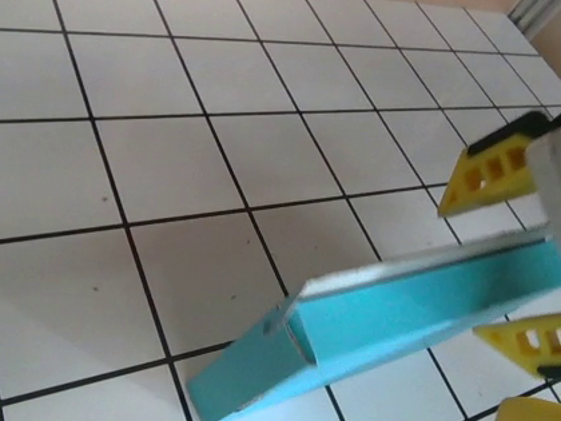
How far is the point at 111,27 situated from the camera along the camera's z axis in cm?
47.3

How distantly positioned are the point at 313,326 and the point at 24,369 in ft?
0.57

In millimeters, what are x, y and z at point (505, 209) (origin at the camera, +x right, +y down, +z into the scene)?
(229, -1, 562)

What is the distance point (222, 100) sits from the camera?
47.8 cm

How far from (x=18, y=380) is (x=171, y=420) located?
89mm

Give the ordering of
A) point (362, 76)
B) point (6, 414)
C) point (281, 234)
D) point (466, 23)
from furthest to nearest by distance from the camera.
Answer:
point (466, 23)
point (362, 76)
point (281, 234)
point (6, 414)

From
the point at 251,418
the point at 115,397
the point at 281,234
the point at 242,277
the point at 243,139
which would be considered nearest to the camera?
the point at 115,397

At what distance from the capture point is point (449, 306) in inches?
10.00

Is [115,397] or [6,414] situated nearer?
[6,414]

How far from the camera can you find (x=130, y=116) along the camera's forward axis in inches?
16.52

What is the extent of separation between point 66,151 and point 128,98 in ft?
0.27

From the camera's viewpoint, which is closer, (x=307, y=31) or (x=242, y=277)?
(x=242, y=277)

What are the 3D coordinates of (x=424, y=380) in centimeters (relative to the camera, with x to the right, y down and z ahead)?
(10.4, 12.4, 39.2)

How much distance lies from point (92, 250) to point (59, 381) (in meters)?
0.09

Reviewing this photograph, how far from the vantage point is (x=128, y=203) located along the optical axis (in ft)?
1.22

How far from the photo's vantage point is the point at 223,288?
1.198 ft

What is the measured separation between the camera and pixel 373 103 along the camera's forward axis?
0.57 m

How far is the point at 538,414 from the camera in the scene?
8.5 cm

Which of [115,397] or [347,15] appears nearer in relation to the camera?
[115,397]

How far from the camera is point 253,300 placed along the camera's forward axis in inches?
14.55

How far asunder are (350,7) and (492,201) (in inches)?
18.95

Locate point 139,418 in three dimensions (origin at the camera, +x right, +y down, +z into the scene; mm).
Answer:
(-80, 119, 291)

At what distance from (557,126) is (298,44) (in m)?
0.39
